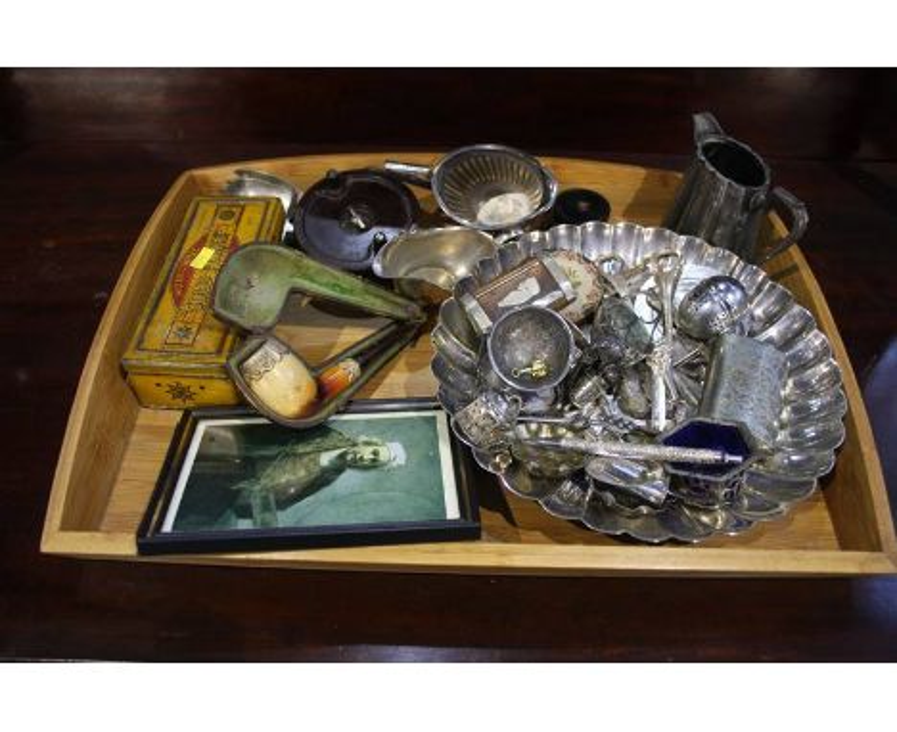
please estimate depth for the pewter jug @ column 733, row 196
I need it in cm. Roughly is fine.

roughly 81 centimeters

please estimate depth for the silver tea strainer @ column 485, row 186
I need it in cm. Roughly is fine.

roughly 92 centimeters

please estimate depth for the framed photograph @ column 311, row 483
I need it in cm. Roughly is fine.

roughly 76 centimeters

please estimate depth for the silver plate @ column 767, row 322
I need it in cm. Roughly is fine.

roughly 80 centimeters

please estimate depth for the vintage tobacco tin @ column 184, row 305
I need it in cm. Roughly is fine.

roughly 82 centimeters

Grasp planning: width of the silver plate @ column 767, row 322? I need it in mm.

roughly 260 millimeters

